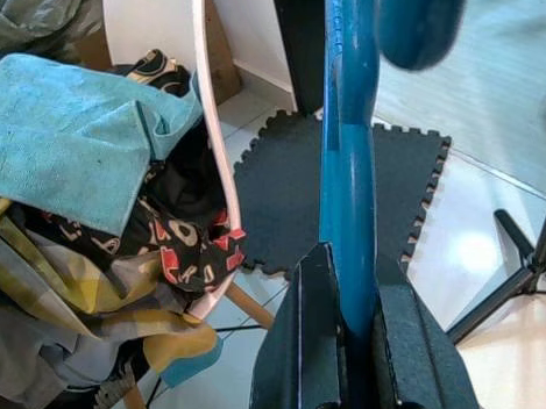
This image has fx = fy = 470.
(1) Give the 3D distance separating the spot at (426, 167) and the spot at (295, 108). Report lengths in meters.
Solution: 0.492
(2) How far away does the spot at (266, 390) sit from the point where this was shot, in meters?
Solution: 0.070
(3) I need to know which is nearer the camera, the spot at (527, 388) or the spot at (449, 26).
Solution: spot at (449, 26)
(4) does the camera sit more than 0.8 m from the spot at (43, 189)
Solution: no
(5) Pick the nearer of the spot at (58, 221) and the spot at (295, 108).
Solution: spot at (58, 221)
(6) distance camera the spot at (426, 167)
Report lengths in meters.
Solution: 1.172
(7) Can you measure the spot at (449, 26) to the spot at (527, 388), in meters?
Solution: 0.938
